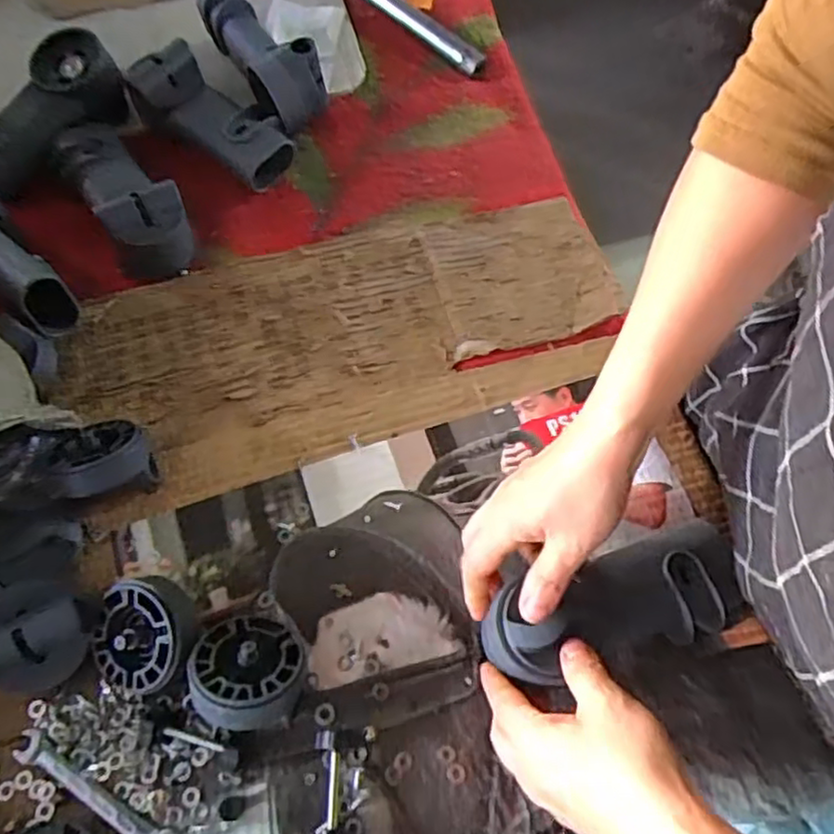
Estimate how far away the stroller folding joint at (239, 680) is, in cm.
40.3
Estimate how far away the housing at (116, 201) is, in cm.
56.8
